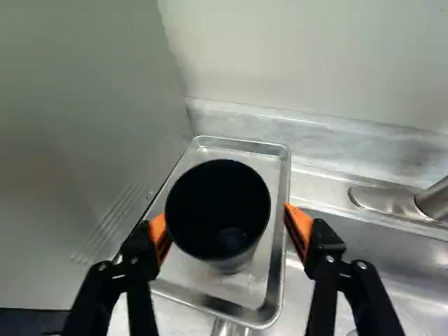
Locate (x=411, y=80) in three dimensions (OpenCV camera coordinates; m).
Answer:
(0.281, -0.146, 0.249)

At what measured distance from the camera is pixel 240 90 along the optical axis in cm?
34.5

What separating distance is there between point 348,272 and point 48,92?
0.836ft

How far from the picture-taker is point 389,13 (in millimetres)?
204

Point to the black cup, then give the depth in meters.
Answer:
[224,195], 0.197 meters

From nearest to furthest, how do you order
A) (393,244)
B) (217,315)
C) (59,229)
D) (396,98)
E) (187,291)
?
(59,229), (217,315), (187,291), (396,98), (393,244)

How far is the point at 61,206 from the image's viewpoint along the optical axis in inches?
6.43

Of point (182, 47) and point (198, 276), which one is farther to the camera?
point (182, 47)

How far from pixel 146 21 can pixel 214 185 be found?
226mm

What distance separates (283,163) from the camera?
365mm

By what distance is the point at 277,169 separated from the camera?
0.36 meters

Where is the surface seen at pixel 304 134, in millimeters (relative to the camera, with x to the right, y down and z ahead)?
(155, -83, 347)

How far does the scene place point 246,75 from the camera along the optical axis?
0.32 meters

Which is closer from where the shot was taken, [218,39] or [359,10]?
[359,10]

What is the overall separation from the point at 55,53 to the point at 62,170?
10.2 cm

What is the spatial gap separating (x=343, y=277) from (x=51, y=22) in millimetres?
275

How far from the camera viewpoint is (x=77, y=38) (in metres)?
0.14

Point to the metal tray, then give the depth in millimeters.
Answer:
(273, 175), 358 millimeters

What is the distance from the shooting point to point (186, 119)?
35.4 centimetres
